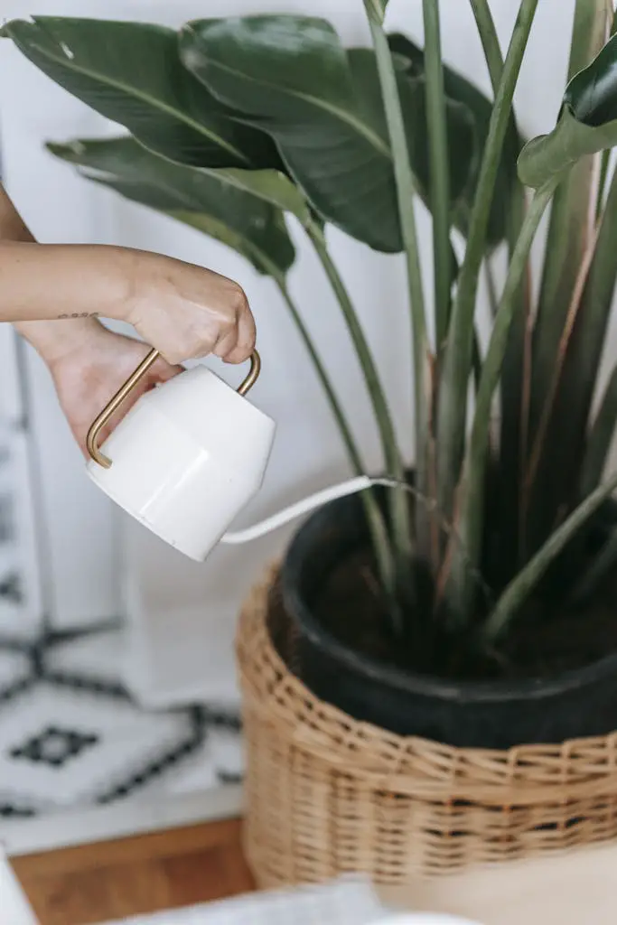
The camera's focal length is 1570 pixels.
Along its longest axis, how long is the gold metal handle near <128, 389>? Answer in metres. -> 0.15 meters
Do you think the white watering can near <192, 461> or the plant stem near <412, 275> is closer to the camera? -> the white watering can
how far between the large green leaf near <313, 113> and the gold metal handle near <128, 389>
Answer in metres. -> 0.41 meters
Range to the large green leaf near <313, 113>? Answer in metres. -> 1.50 meters
